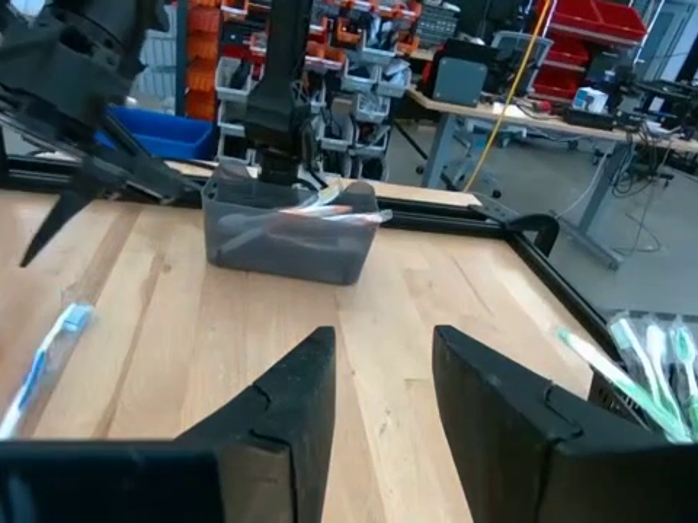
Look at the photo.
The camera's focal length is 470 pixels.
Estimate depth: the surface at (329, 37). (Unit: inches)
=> ~82.9 in
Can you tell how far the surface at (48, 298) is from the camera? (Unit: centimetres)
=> ~42.3 cm
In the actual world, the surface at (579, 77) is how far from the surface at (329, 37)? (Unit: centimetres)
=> ~342.5 cm
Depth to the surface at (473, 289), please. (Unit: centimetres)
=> ~59.4 cm
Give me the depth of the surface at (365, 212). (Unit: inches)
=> ~21.9 in
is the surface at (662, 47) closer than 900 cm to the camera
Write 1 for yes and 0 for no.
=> 1
